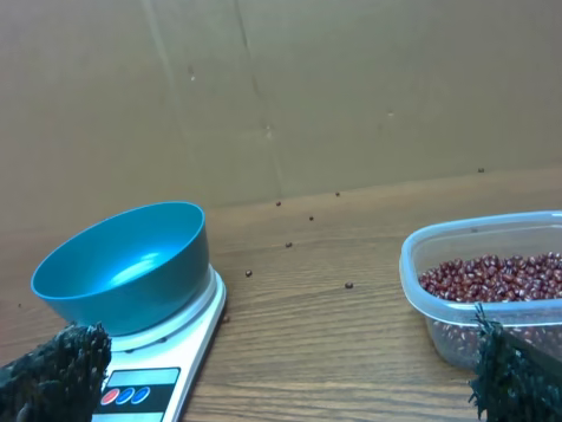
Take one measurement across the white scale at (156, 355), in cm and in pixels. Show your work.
Actual span ≈ 7.1 cm
Edges: (129, 335), (201, 364)
Span in the image = √((201 - 129)² + (364 - 335)²) = 78 px
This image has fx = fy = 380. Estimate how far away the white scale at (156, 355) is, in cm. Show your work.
Depth = focal length × actual span / span in the image = 380 × 7.1 / 78 = 34.6 cm
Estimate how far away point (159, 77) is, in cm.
60.1
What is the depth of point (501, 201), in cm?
49.5
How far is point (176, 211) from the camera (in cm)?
44.0
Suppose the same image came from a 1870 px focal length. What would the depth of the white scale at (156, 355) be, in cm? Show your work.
Depth = focal length × actual span / span in the image = 1870 × 7.1 / 78 = 170.2 cm
